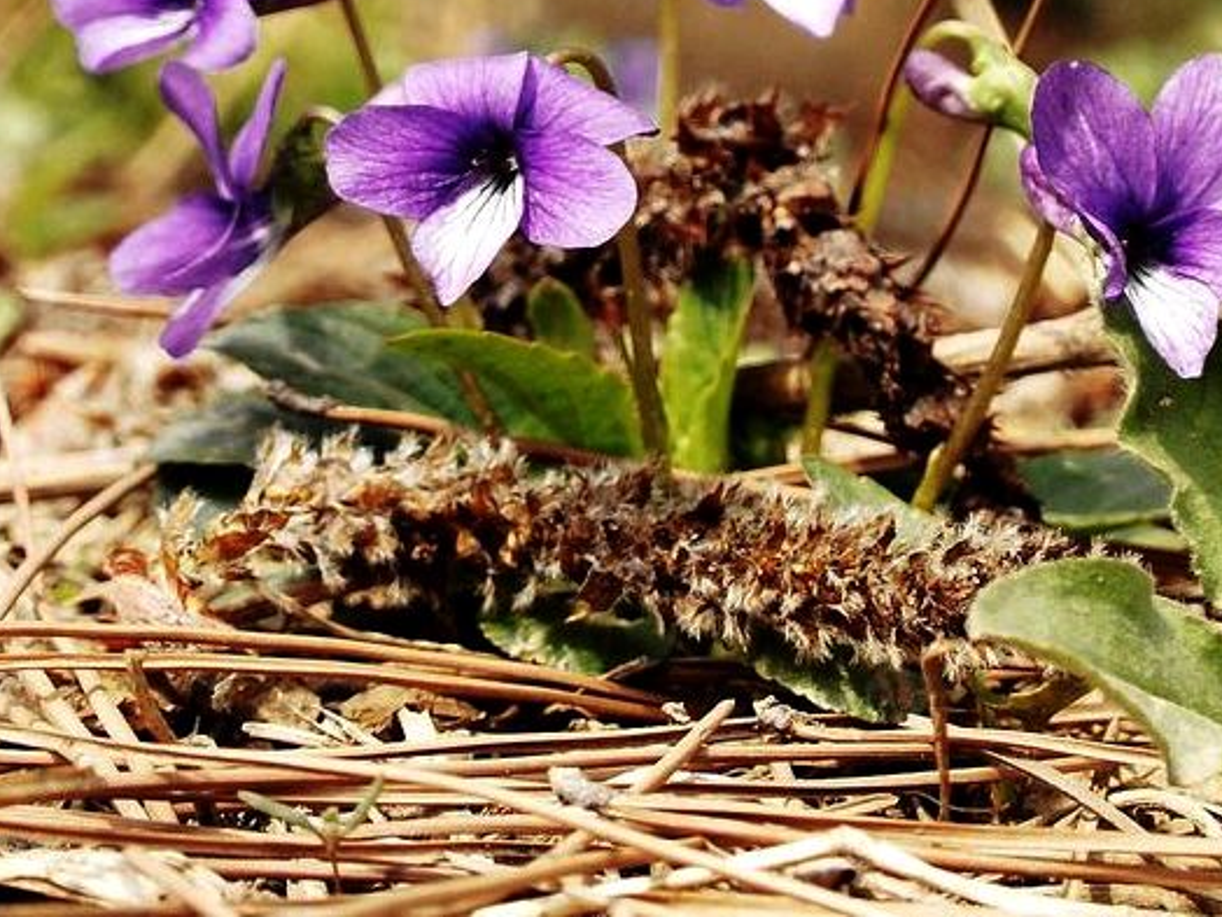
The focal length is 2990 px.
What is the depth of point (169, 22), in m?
0.20
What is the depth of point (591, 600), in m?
0.19
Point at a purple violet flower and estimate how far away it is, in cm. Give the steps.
Pixel: (488, 162)
Edge pixels: (325, 162), (651, 129)
Apparent size = √((651 - 325)² + (162 - 129)²) = 328 px
True size ≈ 2.0 cm
Depth = focal length · true size / apparent size = 2990 · 2.0 / 328 = 18.2 cm
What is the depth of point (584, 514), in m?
0.20
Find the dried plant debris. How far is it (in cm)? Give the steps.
Pixel: (593, 554)
Edge pixels: (173, 533), (1062, 554)
Apparent size = √((1062 - 173)² + (554 - 533)²) = 889 px
True size ≈ 5.8 cm
Depth = focal length · true size / apparent size = 2990 · 5.8 / 889 = 19.5 cm
